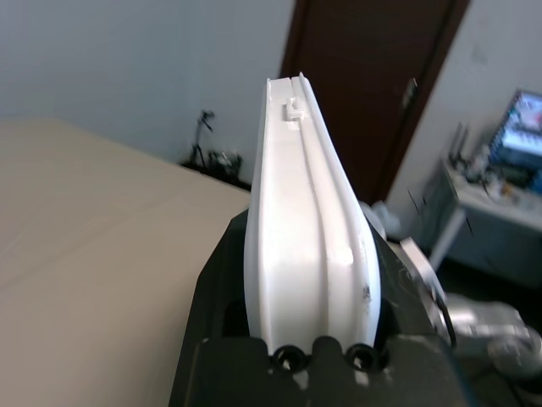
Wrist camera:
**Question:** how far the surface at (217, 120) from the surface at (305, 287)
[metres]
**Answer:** Around 2.57 meters

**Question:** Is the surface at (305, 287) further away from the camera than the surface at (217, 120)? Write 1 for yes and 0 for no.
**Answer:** 0

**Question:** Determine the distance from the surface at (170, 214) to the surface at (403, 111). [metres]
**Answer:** Around 1.79 meters

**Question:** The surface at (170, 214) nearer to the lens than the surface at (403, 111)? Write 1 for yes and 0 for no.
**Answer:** 1

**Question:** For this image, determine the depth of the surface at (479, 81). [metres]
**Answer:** Around 1.92 meters

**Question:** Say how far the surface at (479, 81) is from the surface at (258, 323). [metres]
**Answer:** Around 2.32 meters

